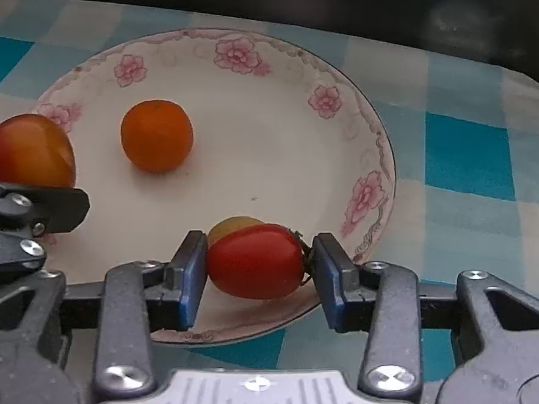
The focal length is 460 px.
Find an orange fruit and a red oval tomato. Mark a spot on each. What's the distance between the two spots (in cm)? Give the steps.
Orange fruit: at (157, 130), depth ≈ 20.9 cm
Red oval tomato: at (255, 263), depth ≈ 13.0 cm
Gap across the image ≈ 6.1 cm
Depth gap = 20.9 − 13.0 = 7.9 cm
Total distance = √(gap across the image² + depth gap²) = √(6.1² + 7.9²) = 10.0 cm
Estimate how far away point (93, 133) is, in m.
0.233
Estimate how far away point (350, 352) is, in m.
0.171
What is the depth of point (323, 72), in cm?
24.1
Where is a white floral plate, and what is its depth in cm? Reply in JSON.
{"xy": [289, 144], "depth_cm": 23.4}
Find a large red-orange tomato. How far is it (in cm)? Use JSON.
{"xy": [25, 150], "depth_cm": 15.6}
